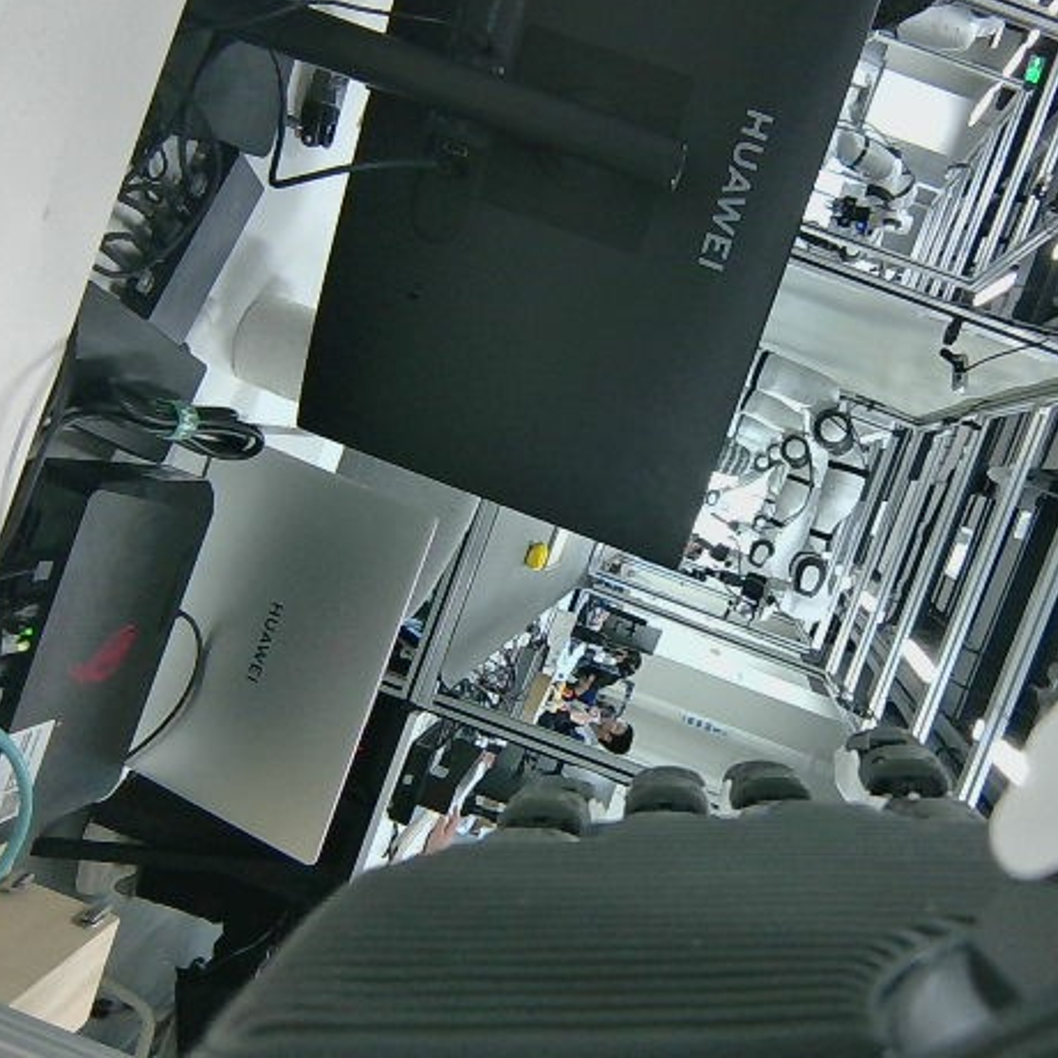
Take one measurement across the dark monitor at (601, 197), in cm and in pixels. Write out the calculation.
Physical size ≈ 31.3 cm
Edge pixels: (366, 114), (782, 261)
Size in pixels = √((782 - 366)² + (261 - 114)²) = 441 px
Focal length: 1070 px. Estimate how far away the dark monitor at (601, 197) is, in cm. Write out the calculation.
Distance from the camera = focal length · physical size / size in pixels = 1070 · 31.3 / 441 = 75.9 cm
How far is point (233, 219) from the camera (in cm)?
78.2
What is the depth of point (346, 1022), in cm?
8.4
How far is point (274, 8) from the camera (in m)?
0.644
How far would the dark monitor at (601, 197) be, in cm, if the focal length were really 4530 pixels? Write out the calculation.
Distance from the camera = focal length · physical size / size in pixels = 4530 · 31.3 / 441 = 321.5 cm
